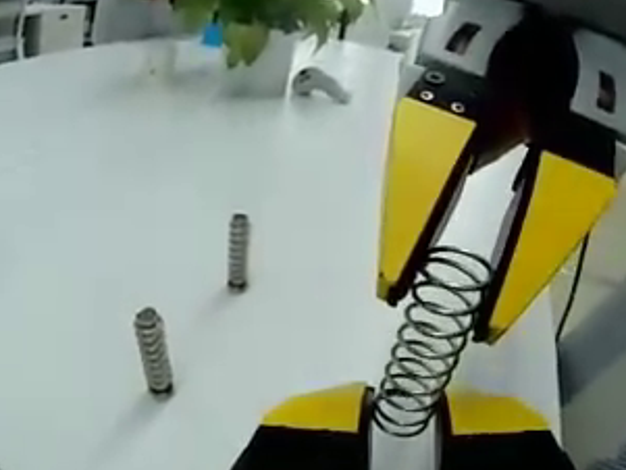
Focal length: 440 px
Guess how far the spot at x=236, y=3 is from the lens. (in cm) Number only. 69
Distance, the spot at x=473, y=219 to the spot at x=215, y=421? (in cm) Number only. 34
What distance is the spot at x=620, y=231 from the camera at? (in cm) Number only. 226
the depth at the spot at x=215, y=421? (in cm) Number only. 22
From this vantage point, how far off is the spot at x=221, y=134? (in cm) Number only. 59
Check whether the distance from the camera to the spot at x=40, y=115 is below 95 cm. Yes.
